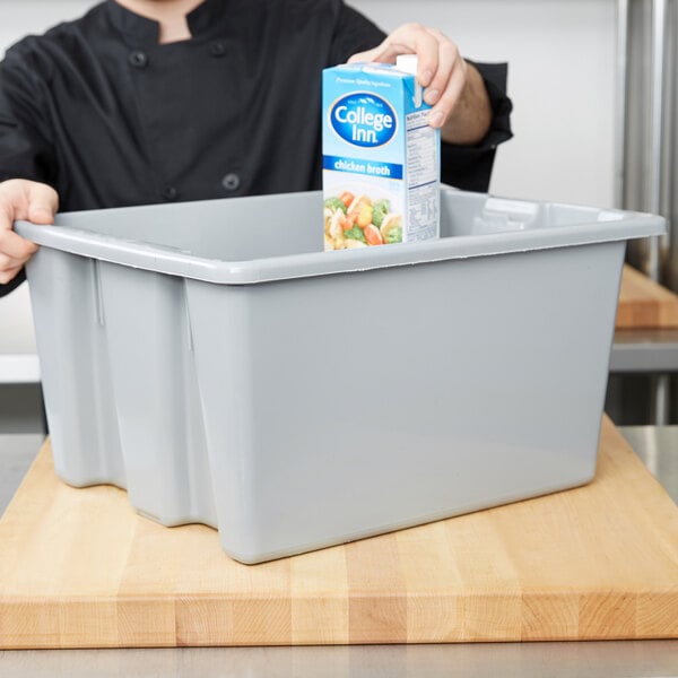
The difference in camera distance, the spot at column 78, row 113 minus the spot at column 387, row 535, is sixty-two centimetres.
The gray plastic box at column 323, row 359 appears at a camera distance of one hundred fifty-eight centimetres.
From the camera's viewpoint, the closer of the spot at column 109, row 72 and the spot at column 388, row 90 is the spot at column 388, row 90.
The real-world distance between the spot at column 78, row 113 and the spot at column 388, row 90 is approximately seventy-one centimetres.
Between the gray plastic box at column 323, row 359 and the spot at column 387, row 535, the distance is twenty-one centimetres.
